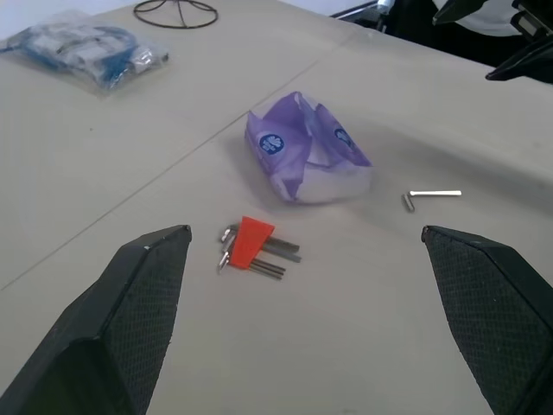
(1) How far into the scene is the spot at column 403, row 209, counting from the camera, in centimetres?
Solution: Its depth is about 33.8 cm.
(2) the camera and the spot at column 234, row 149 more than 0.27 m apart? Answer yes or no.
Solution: yes
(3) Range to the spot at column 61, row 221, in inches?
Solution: 11.1 in from the camera.
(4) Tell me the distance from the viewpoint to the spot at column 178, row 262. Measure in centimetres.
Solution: The depth is 9.0 cm.
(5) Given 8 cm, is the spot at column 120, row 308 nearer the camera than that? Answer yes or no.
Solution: yes
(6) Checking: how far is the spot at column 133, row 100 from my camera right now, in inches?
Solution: About 16.5 in from the camera.
